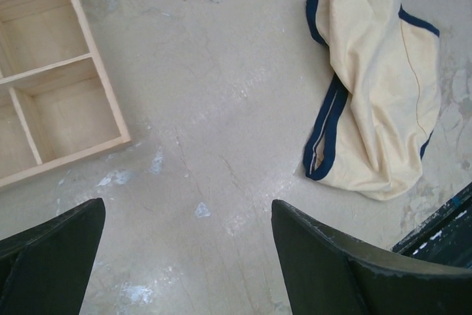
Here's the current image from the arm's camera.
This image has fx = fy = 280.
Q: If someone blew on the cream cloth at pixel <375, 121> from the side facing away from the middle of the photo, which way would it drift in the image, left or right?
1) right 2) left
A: 2
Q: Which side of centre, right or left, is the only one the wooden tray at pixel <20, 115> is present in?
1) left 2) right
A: 1
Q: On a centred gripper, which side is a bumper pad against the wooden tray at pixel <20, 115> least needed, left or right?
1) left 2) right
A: 2
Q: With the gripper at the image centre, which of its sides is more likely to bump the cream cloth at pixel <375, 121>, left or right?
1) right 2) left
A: 1
